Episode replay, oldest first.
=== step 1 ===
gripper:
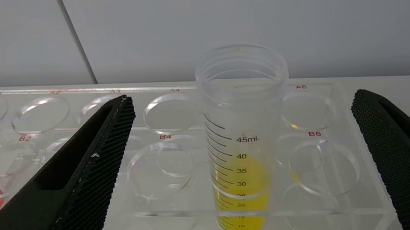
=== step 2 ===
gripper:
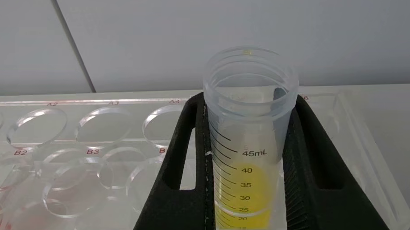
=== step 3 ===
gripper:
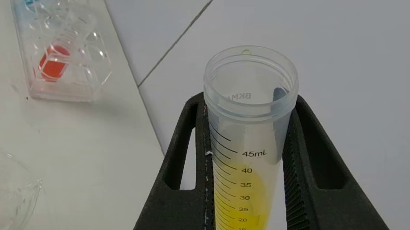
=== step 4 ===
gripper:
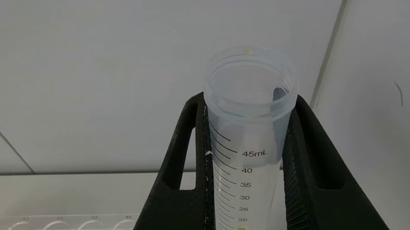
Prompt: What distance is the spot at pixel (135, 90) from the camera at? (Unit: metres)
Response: 0.338 m from the camera.

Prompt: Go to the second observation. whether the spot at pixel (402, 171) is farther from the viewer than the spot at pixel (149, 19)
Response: No.

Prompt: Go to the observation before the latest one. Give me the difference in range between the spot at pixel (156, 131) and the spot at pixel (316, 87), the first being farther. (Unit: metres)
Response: The gap is 0.179 m.

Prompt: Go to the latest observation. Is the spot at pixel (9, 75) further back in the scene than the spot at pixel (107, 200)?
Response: No.

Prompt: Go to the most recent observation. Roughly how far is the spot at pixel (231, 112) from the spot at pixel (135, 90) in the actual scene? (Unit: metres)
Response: It comes to 0.224 m.

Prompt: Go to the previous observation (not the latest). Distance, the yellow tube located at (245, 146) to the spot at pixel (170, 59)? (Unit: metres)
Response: My estimate is 0.392 m.

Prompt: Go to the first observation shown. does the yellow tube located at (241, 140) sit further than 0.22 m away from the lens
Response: No.

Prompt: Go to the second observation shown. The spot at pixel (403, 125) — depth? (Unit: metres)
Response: 0.234 m.

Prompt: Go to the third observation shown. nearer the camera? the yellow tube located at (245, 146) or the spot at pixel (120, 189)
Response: The yellow tube located at (245, 146) is closest.

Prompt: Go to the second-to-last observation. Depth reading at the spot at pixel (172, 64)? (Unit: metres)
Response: 0.474 m.

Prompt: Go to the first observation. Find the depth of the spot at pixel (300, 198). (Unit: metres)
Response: 0.182 m from the camera.

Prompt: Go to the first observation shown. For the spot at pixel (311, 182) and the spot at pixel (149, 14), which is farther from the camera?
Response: Farther: the spot at pixel (149, 14)

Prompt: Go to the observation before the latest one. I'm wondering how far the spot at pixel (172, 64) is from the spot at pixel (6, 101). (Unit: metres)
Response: I get 0.228 m.

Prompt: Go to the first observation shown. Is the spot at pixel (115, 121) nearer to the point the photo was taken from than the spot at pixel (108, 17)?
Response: Yes.

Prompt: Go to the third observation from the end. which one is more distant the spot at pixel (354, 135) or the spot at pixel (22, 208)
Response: Farther: the spot at pixel (354, 135)

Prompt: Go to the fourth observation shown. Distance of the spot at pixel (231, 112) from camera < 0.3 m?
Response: Yes.

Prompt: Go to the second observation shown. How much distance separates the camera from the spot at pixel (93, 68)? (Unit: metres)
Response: It's 0.291 m away.

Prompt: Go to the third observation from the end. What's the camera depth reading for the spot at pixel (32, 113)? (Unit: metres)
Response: Estimated at 0.279 m.

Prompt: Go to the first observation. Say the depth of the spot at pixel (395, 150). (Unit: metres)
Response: Looks like 0.088 m.

